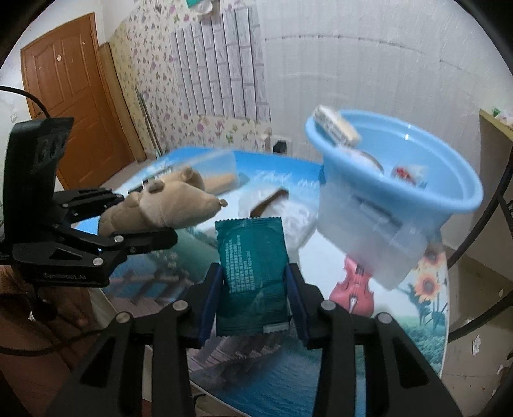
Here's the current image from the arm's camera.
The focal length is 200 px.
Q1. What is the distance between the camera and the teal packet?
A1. 12.2 cm

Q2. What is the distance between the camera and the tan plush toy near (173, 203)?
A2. 13.5 cm

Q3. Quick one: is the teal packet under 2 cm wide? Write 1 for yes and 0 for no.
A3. 0

